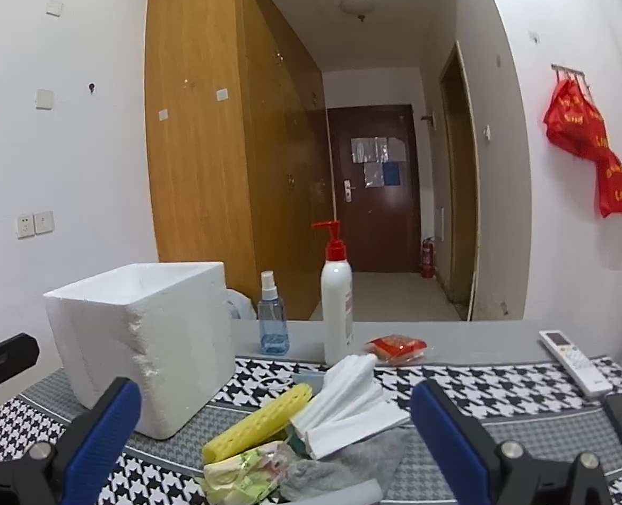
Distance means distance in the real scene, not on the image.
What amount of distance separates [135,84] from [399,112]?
302.8cm

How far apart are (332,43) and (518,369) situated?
3398 mm

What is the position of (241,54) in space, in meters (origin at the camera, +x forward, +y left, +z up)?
(1.410, 0.320, 1.023)

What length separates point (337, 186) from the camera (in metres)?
3.893

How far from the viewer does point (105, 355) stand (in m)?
0.270

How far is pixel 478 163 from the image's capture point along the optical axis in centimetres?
182.4

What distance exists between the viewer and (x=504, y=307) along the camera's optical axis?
1442 millimetres

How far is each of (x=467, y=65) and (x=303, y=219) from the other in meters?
1.676

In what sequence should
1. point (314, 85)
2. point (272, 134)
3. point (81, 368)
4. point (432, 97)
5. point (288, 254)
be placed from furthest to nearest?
point (314, 85) > point (432, 97) > point (288, 254) > point (272, 134) > point (81, 368)

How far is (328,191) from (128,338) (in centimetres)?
353.5

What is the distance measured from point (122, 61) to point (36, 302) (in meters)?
1.289

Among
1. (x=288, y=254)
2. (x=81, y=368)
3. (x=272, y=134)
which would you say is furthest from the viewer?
(x=288, y=254)

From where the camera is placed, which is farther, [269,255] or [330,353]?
[269,255]

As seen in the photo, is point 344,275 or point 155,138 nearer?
point 344,275

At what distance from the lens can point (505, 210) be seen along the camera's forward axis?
4.730ft

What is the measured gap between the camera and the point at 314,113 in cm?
311.9

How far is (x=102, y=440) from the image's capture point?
6.6 centimetres

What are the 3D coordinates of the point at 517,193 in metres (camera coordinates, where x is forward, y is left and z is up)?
(1.278, -0.963, 0.298)

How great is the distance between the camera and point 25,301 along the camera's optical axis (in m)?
0.840

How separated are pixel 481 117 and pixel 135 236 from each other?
6.749 ft

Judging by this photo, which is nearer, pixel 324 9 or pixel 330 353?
pixel 330 353

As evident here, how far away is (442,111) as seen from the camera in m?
2.615

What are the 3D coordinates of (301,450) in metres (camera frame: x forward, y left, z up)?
(0.261, 0.005, -0.183)
